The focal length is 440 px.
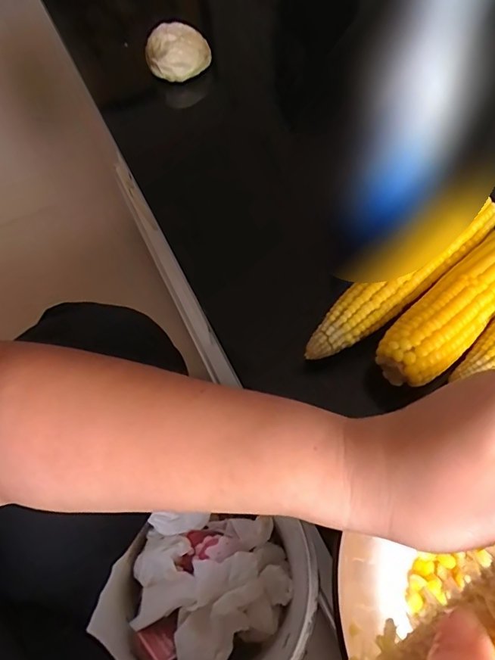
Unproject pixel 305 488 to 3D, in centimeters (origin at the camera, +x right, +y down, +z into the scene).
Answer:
(2.3, 6.2, 17.1)

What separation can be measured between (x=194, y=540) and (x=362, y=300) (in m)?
0.478

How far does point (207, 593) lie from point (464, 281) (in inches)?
19.36

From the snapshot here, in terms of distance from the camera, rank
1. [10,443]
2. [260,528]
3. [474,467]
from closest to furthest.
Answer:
[474,467], [10,443], [260,528]

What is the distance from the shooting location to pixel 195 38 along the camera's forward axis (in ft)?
1.710

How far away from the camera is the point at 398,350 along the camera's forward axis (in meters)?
0.294

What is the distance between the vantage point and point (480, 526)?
0.147 m

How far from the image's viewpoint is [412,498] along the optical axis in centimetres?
15.3

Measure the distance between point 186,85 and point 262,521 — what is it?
23.37 inches

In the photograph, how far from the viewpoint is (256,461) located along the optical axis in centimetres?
18.0

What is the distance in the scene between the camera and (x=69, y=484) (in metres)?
0.214

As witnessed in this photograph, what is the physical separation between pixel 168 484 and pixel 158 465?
0.010 metres

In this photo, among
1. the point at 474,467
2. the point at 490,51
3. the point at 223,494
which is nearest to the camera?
the point at 474,467

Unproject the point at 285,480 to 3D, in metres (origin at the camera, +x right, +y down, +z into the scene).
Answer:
(0.015, 0.060, 0.174)

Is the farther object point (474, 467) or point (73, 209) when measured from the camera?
point (73, 209)

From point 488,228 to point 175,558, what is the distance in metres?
0.552

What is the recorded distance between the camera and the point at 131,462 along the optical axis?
19.9 centimetres

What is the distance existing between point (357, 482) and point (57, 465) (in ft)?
0.457

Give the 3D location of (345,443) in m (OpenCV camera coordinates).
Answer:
(0.039, 0.046, 0.176)

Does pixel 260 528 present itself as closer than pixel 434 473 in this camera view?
No

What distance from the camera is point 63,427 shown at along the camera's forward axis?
0.679 feet

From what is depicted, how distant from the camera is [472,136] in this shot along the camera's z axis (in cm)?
157.7

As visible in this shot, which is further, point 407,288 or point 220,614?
point 220,614
